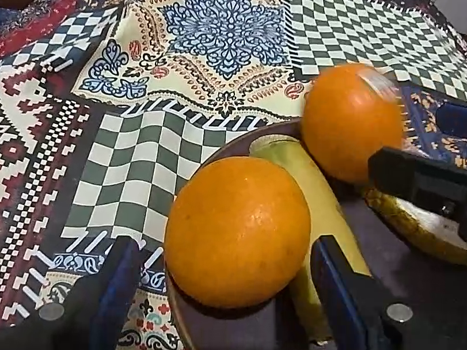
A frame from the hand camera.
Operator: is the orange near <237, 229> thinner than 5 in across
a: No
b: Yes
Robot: b
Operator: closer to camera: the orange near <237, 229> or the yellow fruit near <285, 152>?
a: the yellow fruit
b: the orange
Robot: b
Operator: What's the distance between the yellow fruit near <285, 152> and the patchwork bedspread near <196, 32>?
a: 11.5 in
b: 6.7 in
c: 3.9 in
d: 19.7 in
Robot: b
